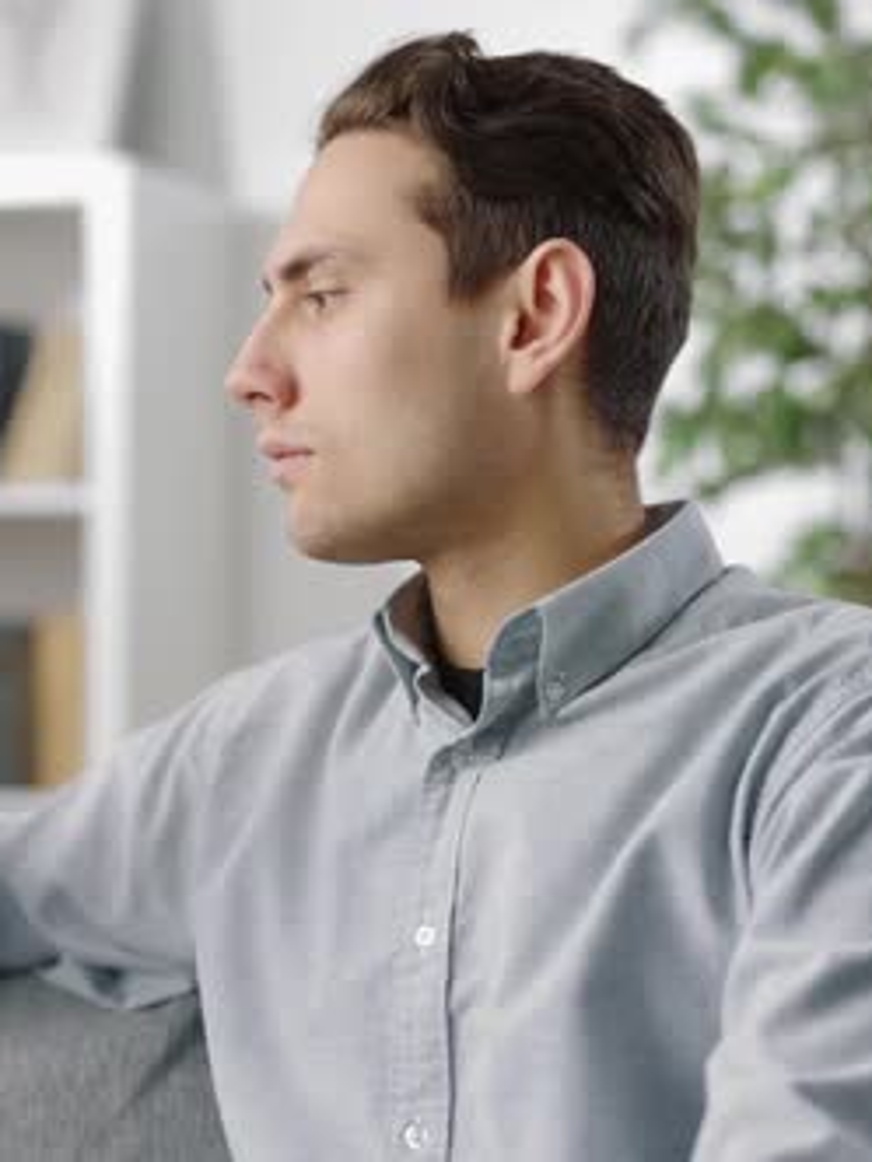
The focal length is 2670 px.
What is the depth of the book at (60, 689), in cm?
372.1
